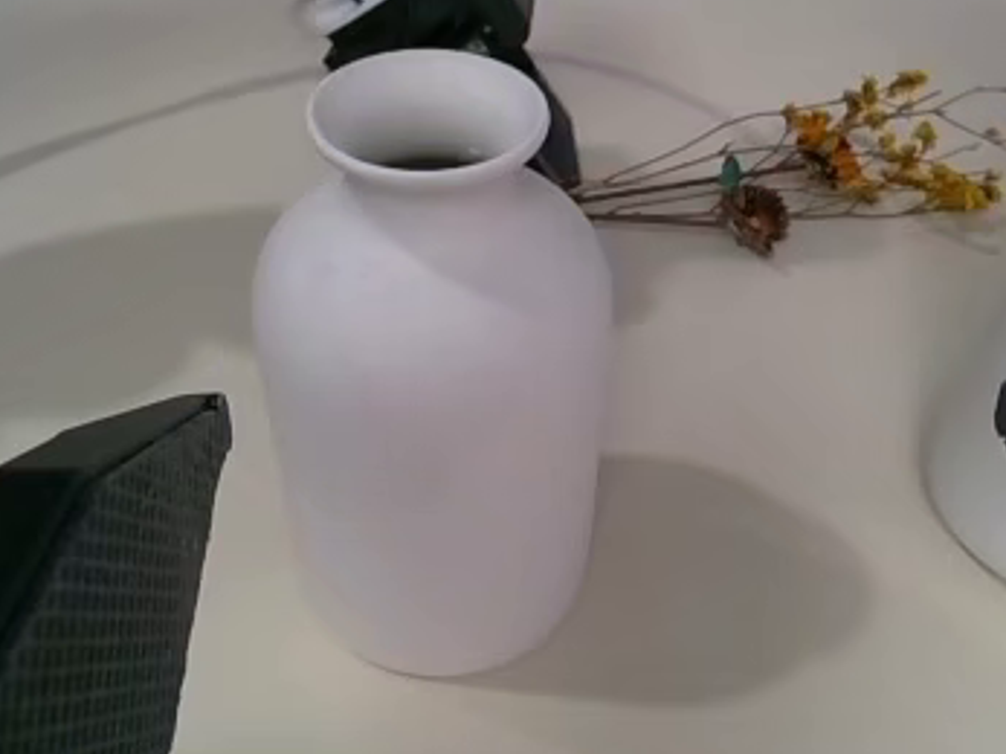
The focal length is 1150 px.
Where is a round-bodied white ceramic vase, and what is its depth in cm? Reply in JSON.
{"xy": [436, 288], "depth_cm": 20.1}
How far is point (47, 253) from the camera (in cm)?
38.2
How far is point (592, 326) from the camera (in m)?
0.223
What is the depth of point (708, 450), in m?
0.321
